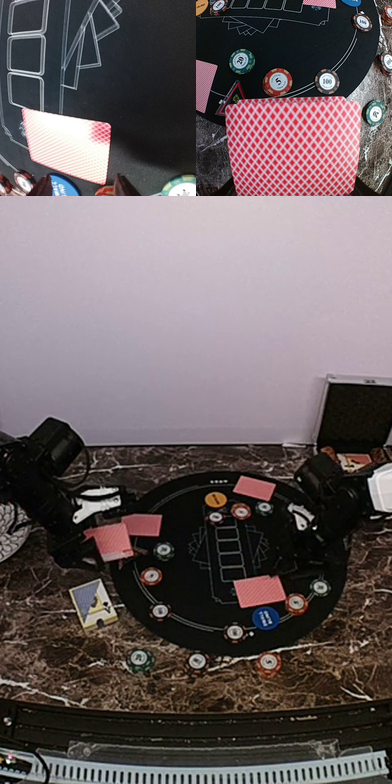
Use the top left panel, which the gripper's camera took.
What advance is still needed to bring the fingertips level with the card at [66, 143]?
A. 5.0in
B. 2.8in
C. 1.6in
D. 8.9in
C. 1.6in
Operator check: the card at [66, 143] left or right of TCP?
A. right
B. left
B. left
